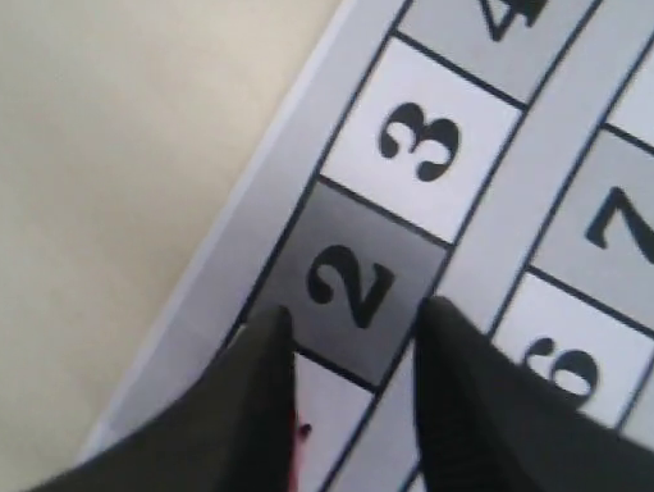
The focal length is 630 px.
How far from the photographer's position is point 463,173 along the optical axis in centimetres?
18.3

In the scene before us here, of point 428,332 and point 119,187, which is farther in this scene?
point 119,187

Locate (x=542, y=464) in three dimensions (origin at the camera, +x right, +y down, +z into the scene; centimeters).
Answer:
(2.1, 2.1, 6.4)

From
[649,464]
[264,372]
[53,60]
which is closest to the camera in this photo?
[649,464]

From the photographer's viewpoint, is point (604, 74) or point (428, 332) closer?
point (428, 332)

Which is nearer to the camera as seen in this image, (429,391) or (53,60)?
(429,391)

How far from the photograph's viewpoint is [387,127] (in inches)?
7.14

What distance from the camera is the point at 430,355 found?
10.1 centimetres

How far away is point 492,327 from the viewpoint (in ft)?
0.613

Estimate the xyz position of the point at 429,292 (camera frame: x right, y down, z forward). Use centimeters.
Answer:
(3.0, 1.4, 18.6)

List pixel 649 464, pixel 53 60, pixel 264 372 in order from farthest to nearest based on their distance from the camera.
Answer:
pixel 53 60, pixel 264 372, pixel 649 464

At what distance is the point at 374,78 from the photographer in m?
0.179

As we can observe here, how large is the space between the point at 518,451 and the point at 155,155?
14.1cm

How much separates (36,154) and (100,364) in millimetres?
63

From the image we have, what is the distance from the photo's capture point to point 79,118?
179 millimetres

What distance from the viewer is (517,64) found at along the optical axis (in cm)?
18.0

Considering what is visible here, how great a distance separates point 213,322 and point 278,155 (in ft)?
0.170

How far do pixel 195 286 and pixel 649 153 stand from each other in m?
0.138

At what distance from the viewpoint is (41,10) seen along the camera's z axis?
175 millimetres

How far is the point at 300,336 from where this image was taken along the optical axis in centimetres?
18.7

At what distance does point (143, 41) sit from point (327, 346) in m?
0.102

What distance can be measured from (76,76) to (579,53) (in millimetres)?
144

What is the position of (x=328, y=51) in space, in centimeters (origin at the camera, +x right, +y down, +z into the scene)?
(0.0, -5.6, 17.8)
